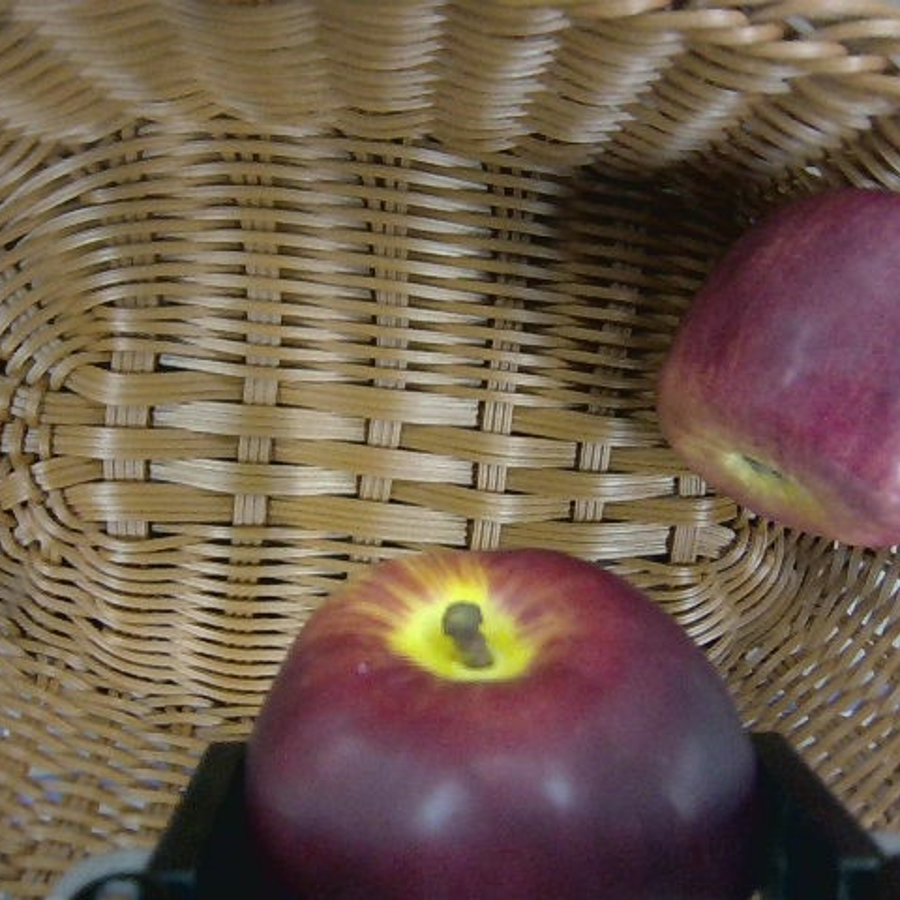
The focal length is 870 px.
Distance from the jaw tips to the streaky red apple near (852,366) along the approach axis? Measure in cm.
approximately 3.1 centimetres
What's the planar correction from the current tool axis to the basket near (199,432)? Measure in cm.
7.3 centimetres to the left, 5.5 centimetres up
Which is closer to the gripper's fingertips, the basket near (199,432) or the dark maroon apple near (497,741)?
the dark maroon apple
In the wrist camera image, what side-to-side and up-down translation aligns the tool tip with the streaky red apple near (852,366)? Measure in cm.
7.7 centimetres to the right, 7.3 centimetres up
